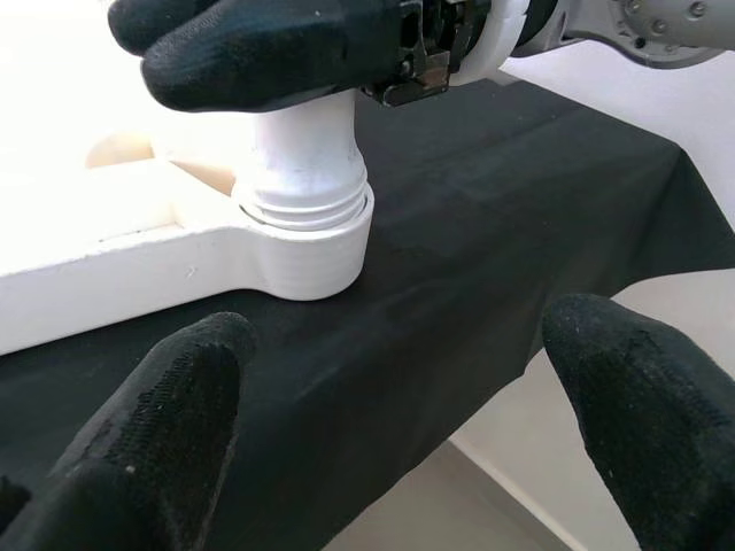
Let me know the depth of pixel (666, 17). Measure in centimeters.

18.0 centimeters

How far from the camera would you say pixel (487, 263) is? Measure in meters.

0.286 meters

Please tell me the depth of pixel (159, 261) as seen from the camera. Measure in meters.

0.205 meters

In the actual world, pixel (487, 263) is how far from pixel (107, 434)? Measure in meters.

0.250 meters

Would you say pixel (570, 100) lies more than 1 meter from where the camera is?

no

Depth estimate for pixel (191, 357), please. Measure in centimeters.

7.7 centimeters

